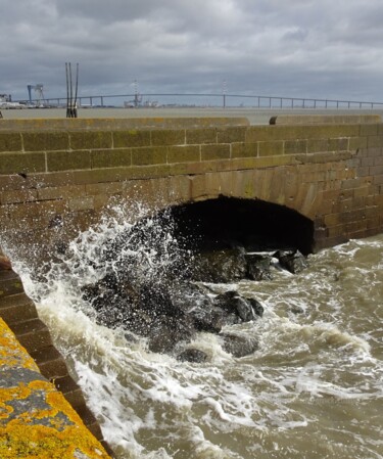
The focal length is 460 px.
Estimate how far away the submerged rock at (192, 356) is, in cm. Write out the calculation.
Endpoints: (177, 355), (207, 356)
Physical size ~ 32.3 cm
Size in pixels = sqrt((207 - 177)**2 + (356 - 355)**2) = 30 px
Depth = focal length * physical size / size in pixels = 460 * 32.3 / 30 = 495.3 cm
